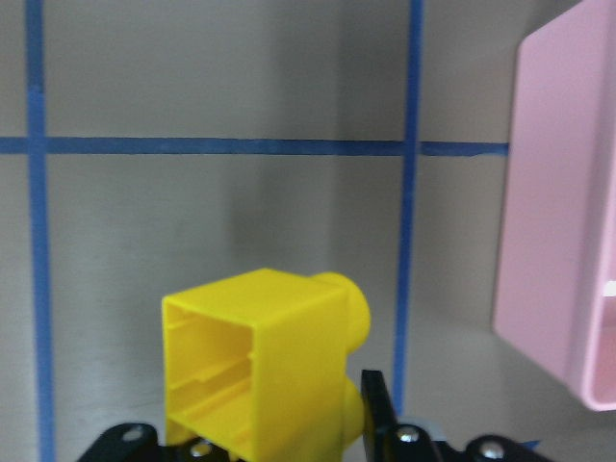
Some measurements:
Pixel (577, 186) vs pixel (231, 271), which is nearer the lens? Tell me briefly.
Pixel (577, 186) is nearer the lens.
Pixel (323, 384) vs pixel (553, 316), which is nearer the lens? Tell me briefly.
Pixel (323, 384) is nearer the lens.
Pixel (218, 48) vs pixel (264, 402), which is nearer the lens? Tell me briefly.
Pixel (264, 402) is nearer the lens.
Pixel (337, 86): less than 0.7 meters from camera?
yes
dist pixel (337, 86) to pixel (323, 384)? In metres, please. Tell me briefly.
~0.227 meters
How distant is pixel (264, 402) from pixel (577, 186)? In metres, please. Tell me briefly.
Estimated: 0.237 meters.
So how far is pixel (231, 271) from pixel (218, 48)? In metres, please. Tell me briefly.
They're about 0.145 meters apart.
